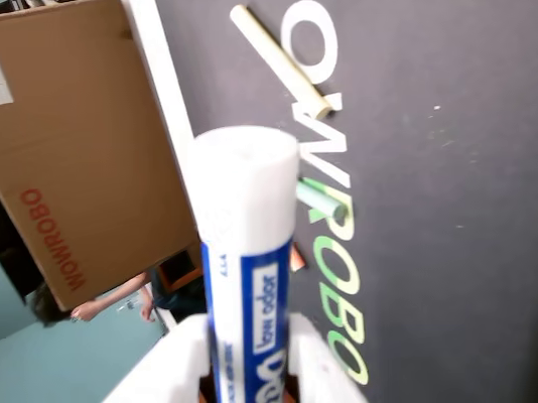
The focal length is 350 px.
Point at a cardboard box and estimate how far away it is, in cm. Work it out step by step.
Pixel: (52, 141)
Edges: (22, 10), (109, 288)
Span in pixels = √((109 - 22)² + (288 - 10)²) = 291 px
True span ≈ 39.9 cm
Depth = focal length · true span / span in pixels = 350 · 39.9 / 291 = 48.0 cm
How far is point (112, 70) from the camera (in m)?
0.471
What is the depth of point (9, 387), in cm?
218.2
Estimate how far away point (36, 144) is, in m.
0.444
